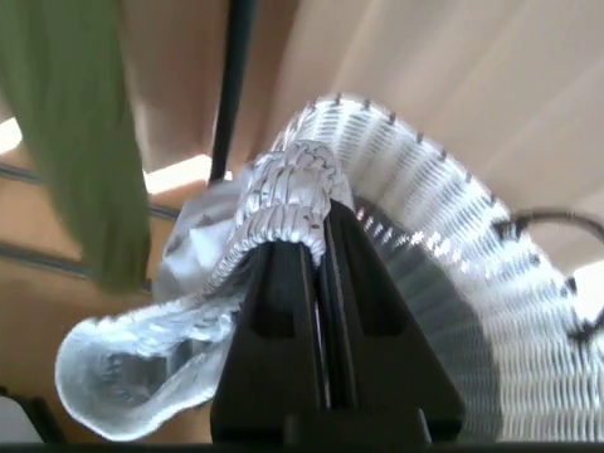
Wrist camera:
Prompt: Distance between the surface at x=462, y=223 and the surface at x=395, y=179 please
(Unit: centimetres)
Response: 10.1cm

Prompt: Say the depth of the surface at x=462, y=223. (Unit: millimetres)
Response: 524mm

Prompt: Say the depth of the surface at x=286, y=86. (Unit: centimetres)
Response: 60.3cm

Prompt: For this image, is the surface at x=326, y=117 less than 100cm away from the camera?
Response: yes

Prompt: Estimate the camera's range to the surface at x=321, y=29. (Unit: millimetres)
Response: 511mm

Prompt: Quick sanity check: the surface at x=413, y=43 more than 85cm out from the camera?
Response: no

